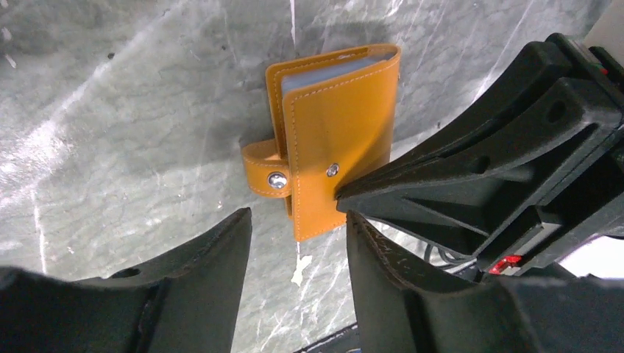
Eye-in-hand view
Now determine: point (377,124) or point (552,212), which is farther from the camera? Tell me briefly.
That would be point (377,124).
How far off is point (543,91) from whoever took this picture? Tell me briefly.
Close to 5 inches.
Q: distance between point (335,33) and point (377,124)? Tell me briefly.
It comes to 2 inches.
